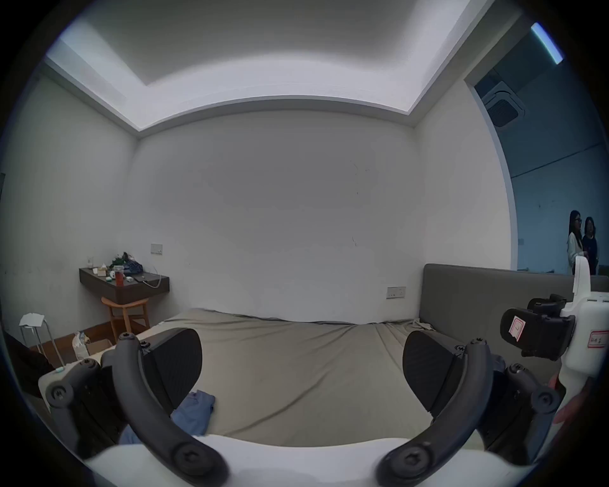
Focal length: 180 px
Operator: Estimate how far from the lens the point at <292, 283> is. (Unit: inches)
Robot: 53.0 in
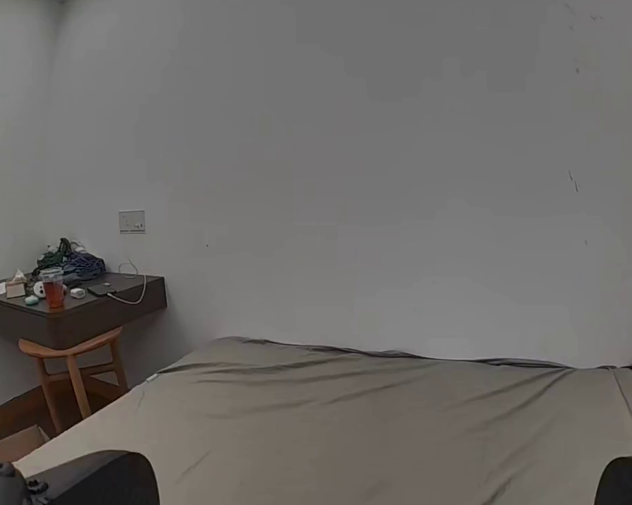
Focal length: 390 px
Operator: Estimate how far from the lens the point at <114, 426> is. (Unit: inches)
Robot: 35.7 in
